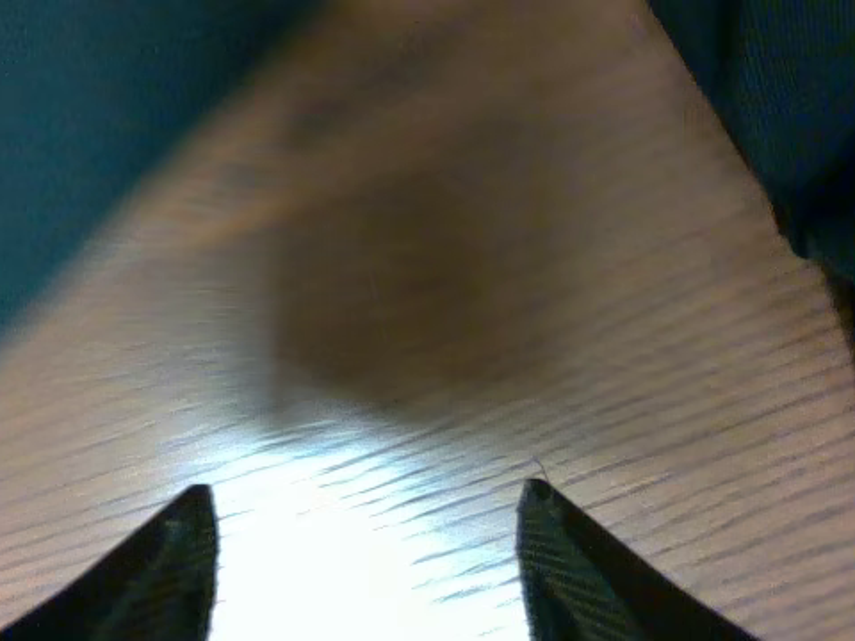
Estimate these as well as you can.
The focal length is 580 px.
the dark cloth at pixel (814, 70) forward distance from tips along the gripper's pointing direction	0.043m
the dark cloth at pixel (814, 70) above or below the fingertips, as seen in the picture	above
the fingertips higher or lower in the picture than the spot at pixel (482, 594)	higher
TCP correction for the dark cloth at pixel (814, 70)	right: 0.082m, up: 0.069m
